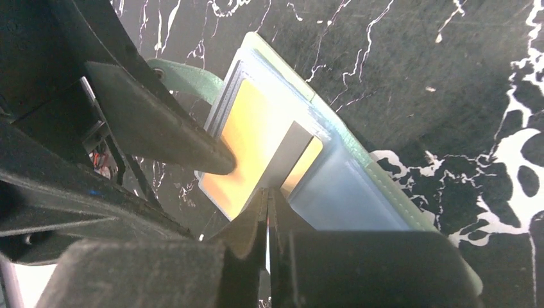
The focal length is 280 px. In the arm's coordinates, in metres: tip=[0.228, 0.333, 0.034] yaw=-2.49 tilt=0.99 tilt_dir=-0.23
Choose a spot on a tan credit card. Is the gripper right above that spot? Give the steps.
Tan credit card: at (259, 126)
Going straight down, the gripper lands at: (282, 182)
Gap right in the picture ≈ -0.001 m
Gap up in the picture ≈ 0.033 m
Picture right, in the arm's axes = (cos(yaw), sin(yaw)) = (cos(-2.49), sin(-2.49)) = (-0.795, -0.606)
Picture up, in the arm's axes = (-sin(yaw), cos(yaw)) = (0.606, -0.795)
Move = gap right · picture right + gap up · picture up = -0.001 · (-0.795, -0.606) + 0.033 · (0.606, -0.795) = (0.021, -0.026) m
New position = tip + move = (0.228, 0.333) + (0.021, -0.026) = (0.249, 0.307) m
Distance to move = √(0.021² + (-0.026)²) = 0.033 m
Lined up (within 0.02 m)? 0.033 ≥ 0.02, so no
